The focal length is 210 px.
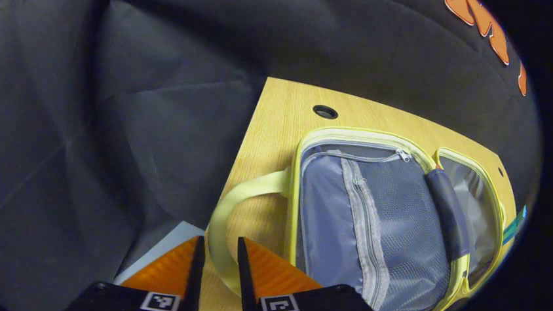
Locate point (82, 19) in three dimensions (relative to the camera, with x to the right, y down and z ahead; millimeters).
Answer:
(-323, -291, 171)

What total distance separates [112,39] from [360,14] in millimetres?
558

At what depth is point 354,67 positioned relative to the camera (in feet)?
1.577

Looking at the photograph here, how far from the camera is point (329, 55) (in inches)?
18.16

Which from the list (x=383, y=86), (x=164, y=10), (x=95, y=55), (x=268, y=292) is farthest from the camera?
(x=383, y=86)

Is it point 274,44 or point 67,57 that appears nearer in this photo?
point 67,57

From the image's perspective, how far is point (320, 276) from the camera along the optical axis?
0.158 meters

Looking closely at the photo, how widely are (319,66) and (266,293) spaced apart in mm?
547

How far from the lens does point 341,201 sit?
0.752 ft

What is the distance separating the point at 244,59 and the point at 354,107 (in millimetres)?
305

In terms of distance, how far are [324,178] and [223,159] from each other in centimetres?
46.1

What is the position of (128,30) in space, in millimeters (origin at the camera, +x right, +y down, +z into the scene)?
(-305, -323, 297)

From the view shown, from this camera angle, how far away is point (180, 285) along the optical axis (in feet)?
0.218

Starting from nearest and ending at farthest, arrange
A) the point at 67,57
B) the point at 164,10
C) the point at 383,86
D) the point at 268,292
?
the point at 268,292
the point at 67,57
the point at 164,10
the point at 383,86

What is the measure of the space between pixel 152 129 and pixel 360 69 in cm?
58.4

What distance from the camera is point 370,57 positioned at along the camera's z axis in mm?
446

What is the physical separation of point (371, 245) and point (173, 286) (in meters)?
0.194

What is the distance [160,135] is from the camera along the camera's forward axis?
50.3 centimetres

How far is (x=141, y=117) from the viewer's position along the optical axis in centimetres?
44.8

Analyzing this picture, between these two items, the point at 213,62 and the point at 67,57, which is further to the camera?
the point at 213,62

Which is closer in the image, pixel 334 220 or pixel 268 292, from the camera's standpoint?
pixel 268 292

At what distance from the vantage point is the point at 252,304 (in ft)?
0.207

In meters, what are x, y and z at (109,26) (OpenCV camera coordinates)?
(-0.325, -0.318, 0.252)
